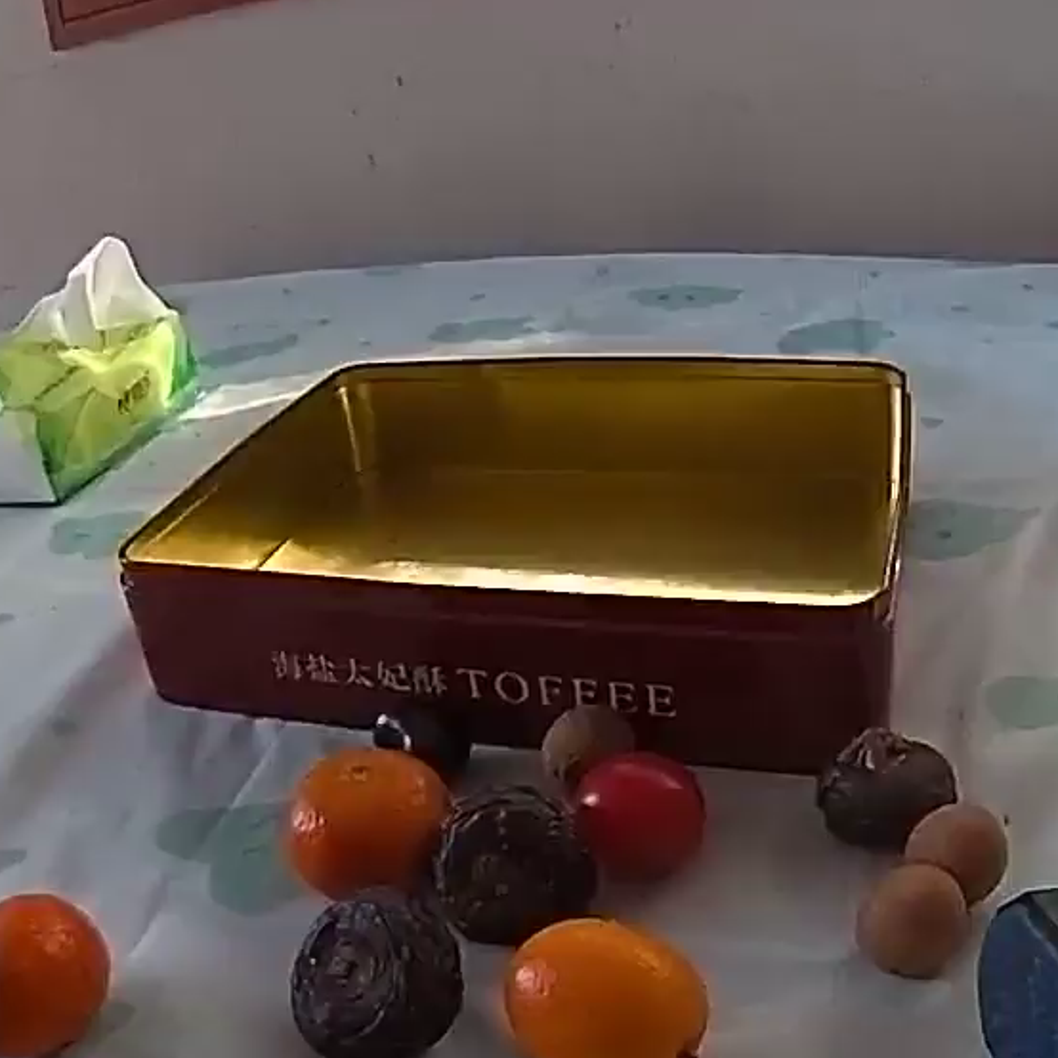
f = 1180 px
Input: What is the distance between the camera and the green tissue pack, in mm? Digits only.
Output: 575
Input: 60 millimetres wide hole, the red cherry tomato pass or not
Output: yes
Input: Work out which of the brighter orange @ (x=604, y=1007) and the red cherry tomato is closer to the camera.
Output: brighter orange
Input: Length of the straight line joining the brighter orange @ (x=604, y=1007) and the green tissue pack @ (x=94, y=369), in mm? Digits only.
Output: 464
